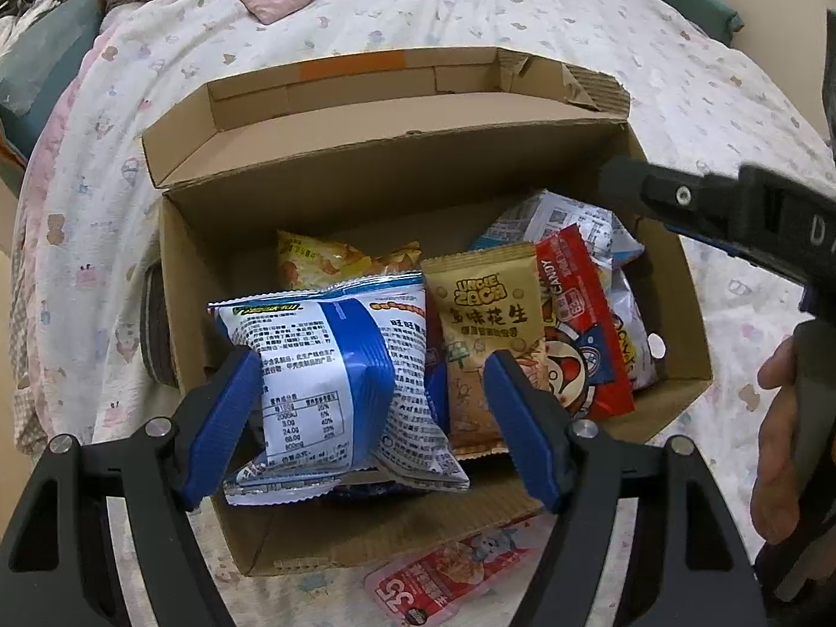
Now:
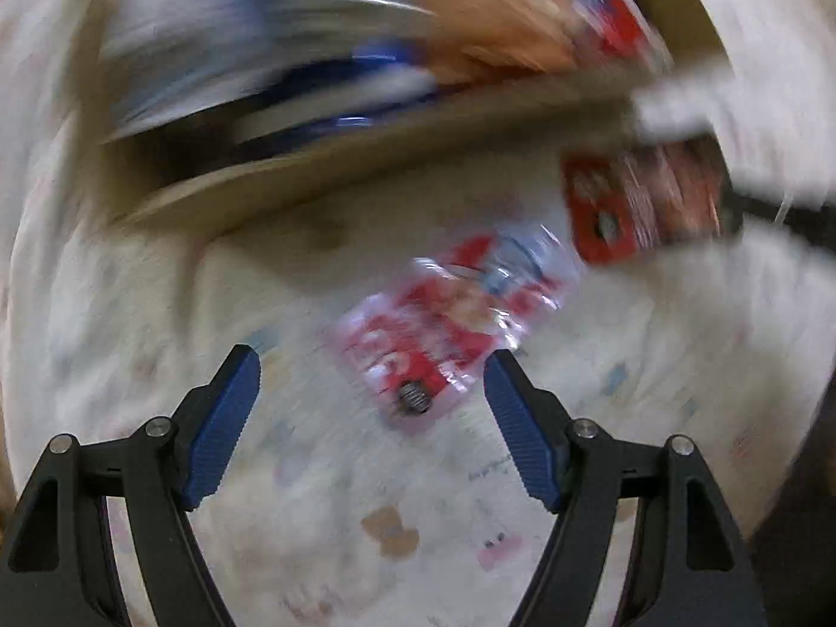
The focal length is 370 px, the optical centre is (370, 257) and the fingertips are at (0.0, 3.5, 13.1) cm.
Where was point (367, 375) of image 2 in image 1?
[387, 603]
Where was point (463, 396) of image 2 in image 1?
[449, 617]
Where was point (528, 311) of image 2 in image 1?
[501, 569]
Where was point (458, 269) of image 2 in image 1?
[458, 546]
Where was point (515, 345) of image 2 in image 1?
[488, 588]
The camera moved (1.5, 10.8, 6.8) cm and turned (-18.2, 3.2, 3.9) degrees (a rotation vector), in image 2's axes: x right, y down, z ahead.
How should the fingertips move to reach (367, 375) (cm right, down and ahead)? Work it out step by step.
Same point in image 1: (387, 603)
Lens distortion: too large to triangulate
Estimated depth ≈ 14.4 cm
Right of the camera ≈ -0.1 cm
Down from the camera ≈ 4.8 cm
Offset = (right, down, depth) - fingertips = (-0.1, 4.8, 14.4) - (0.0, 3.5, 13.1) = (-0.1, 1.3, 1.3) cm
Would the fingertips close on that exact spot? maybe
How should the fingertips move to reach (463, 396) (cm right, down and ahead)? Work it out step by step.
Same point in image 1: (449, 617)
Lens distortion: too large to triangulate
Estimated depth ≈ 14.1 cm
Right of the camera ≈ 3.8 cm
Down from the camera ≈ 5.7 cm
Offset = (right, down, depth) - fingertips = (3.8, 5.7, 14.1) - (0.0, 3.5, 13.1) = (3.8, 2.2, 1.0) cm
Would the fingertips close on that exact spot? no
